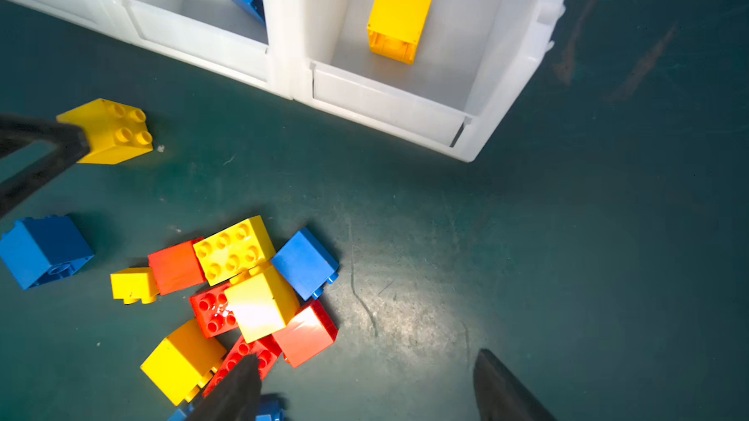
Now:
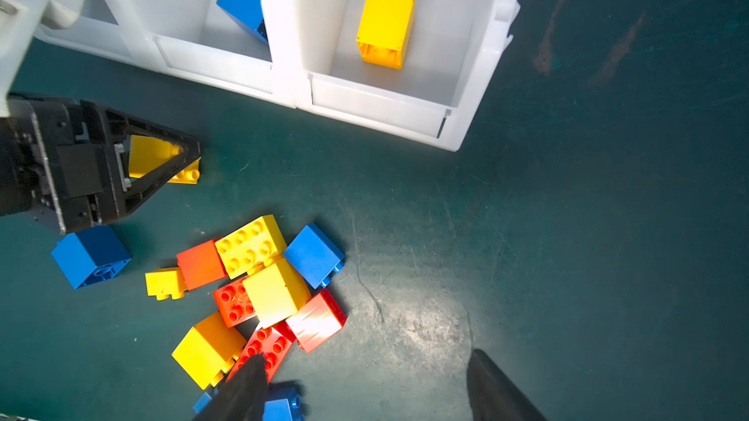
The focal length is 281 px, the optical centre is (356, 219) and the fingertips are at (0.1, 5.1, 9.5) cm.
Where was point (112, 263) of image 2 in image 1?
[71, 261]
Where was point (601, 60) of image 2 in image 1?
[626, 73]
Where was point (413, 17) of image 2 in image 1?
[431, 7]
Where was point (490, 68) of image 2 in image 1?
[525, 76]
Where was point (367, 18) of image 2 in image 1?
[380, 4]
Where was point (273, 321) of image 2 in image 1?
[257, 335]
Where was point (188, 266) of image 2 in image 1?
[161, 269]
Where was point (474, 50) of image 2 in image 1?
[505, 52]
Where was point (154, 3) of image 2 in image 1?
out of view
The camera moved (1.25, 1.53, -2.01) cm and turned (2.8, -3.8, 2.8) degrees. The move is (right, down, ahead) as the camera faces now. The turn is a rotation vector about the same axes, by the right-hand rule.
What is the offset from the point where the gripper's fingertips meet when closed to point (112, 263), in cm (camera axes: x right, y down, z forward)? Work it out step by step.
Match in image 1: (71, 261)
Lens distortion: small
Corrected for the turn = (71, 261) rotated by (-2.8, 3.8, -2.8) degrees = (107, 285)
Disparity in y = 285 − 263 = 22 px
Pixels from centre = 285 − 219 = 66 px
Depth = (focal length × move down − pixels from centre × move ahead) / disparity = (281 × 1.53 − 66 × (-2.01)) / 22 = (429.93 − (-132.66)) / 22 = 562.59 / 22 = 25.6 cm
Right of the camera ≈ -22.4 cm
Down from the camera ≈ 3.8 cm
Offset = (right, down, depth) − fingertips = (-22.4, 3.8, 25.6) − (0.1, 5.1, 9.5) = (-22.5, -1.3, 16.1) cm
Between the fingers? no
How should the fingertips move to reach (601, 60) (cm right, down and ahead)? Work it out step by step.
Match in image 1: (626, 73)
Lens distortion: small
Corrected for the turn = (626, 73) rotated by (-2.8, 3.8, -2.8) degrees = (649, 67)
Disparity in x = 649 − 601 = 48 px
Pixels from centre = 649 − 356 = 293 px
Depth = (focal length × move right − pixels from centre × move ahead) / disparity = (281 × 1.25 − 293 × (-2.01)) / 48 = (351.25 − (-588.93)) / 48 = 940.18 / 48 = 19.6 cm
Right of the camera ≈ 17.2 cm
Down from the camera ≈ -10.4 cm
Offset = (right, down, depth) − fingertips = (17.2, -10.4, 19.6) − (0.1, 5.1, 9.5) = (17.1, -15.5, 10.1) cm
Between the fingers? no
